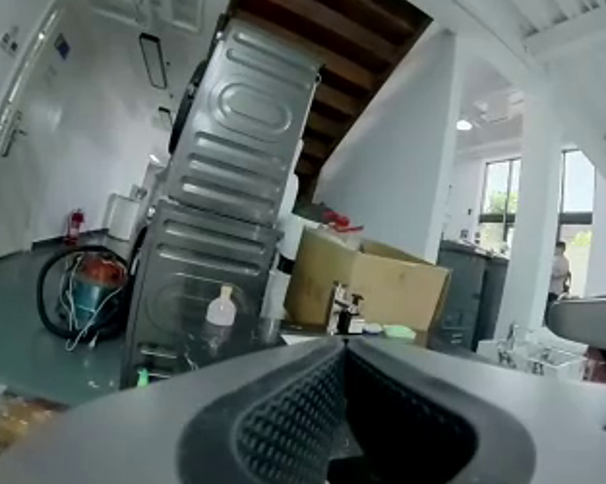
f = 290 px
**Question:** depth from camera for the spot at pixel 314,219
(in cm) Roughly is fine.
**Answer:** around 199 cm

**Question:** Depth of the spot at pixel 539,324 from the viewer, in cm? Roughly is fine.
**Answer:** around 161 cm

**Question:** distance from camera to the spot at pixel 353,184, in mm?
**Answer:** around 2399 mm

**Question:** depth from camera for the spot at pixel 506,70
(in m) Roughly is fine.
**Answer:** around 1.59 m

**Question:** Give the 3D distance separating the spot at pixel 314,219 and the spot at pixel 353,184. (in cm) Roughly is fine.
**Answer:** around 63 cm

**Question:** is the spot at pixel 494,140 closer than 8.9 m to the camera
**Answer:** yes

